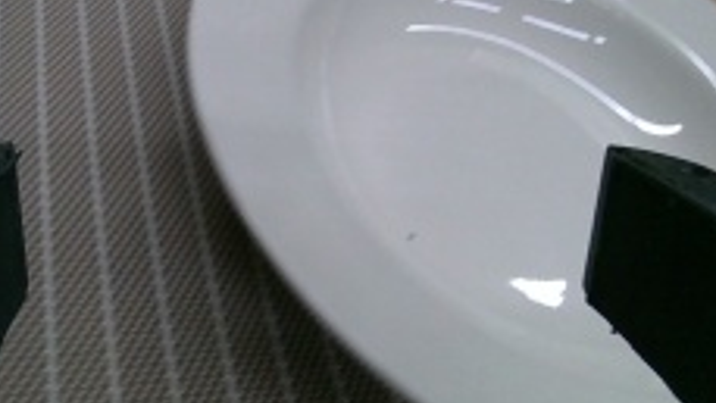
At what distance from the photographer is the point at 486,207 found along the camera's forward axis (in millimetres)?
205

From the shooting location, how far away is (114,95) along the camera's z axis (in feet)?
0.601

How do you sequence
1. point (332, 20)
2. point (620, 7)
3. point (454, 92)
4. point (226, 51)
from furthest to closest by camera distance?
point (620, 7)
point (454, 92)
point (332, 20)
point (226, 51)

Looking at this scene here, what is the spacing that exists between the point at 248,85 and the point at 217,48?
1.2 centimetres

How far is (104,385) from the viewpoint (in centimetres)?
14.0

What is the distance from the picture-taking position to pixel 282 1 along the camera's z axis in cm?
18.3

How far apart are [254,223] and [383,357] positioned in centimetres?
3.4

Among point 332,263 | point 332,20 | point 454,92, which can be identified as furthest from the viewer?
point 454,92

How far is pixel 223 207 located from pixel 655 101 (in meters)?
0.159

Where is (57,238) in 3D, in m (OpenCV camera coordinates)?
(-0.071, 0.009, 0.153)

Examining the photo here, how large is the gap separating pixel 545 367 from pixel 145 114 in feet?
0.386

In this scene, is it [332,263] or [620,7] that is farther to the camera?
[620,7]

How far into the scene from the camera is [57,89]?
177 mm

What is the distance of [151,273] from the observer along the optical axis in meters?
0.158

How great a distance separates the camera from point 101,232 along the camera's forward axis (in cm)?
15.8

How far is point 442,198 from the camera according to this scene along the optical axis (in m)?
0.201

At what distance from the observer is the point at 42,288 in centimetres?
14.5

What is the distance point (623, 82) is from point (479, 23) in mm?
54

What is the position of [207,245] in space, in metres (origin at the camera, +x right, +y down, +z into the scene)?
(-0.038, 0.011, 0.168)

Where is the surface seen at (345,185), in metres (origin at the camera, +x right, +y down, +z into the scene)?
(-0.004, -0.004, 0.177)

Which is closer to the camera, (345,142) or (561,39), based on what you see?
(345,142)

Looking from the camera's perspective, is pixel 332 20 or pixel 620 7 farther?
pixel 620 7

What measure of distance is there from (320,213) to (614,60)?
0.153 metres
